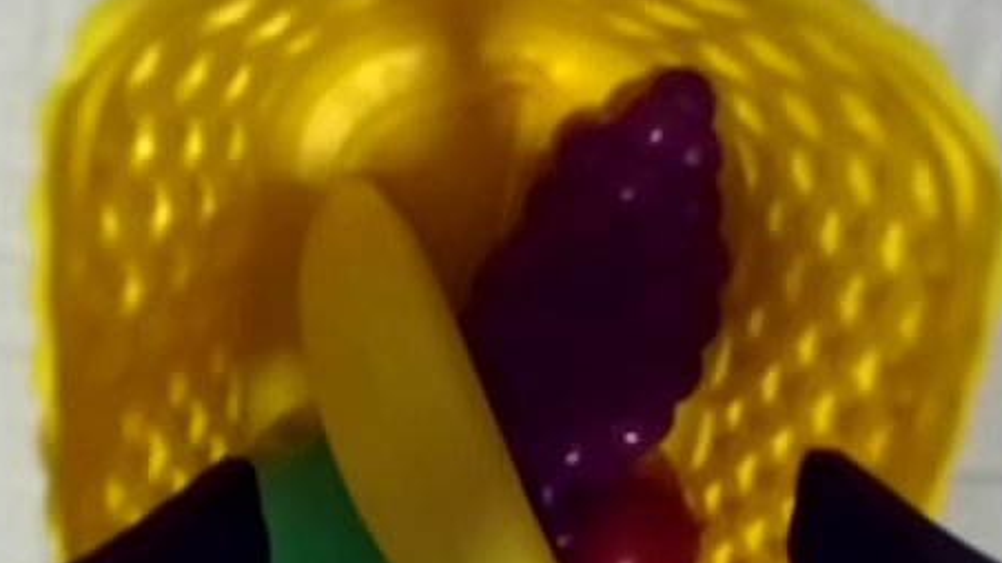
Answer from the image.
For my lab report, what is the width of the grapes? Reply in plain English.
Answer:
About 5.5 centimeters.
Can you tell me whether the grapes or the yellow basket is closer to the camera? Reply in plain English.
Answer:
The closer one is the yellow basket.
